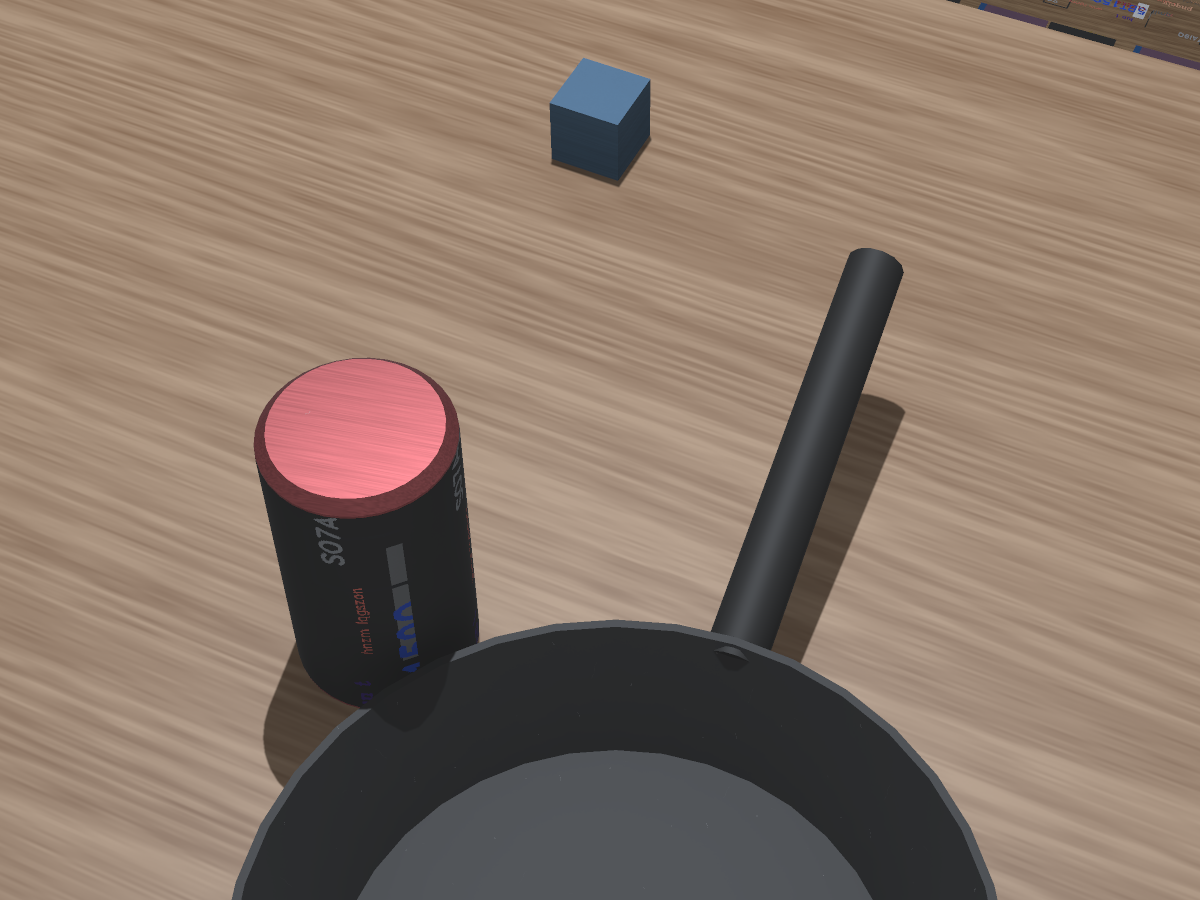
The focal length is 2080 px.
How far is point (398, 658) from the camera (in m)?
0.712
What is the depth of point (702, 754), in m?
0.720
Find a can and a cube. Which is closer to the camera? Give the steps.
Can: pixel (368, 522), depth ≈ 65.1 cm
Cube: pixel (600, 118), depth ≈ 88.7 cm
Comparison: 65.1 < 88.7
Answer: can
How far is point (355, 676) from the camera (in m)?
0.720
